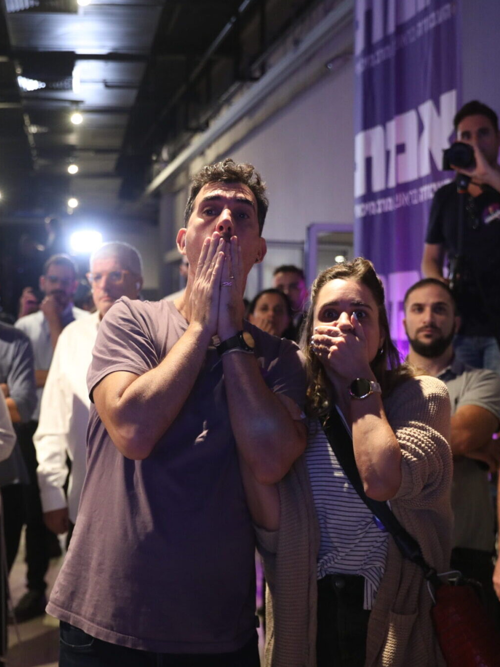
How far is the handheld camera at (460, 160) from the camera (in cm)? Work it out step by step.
Opposite edges: (459, 141), (459, 194)
Actual size ≈ 19.6 cm
Size in the image = 194 − 141 = 53 px
Focal length ≈ 770 px
Depth = focal length × actual size ÷ size in the image = 770 × 19.6 ÷ 53 = 284.8 cm
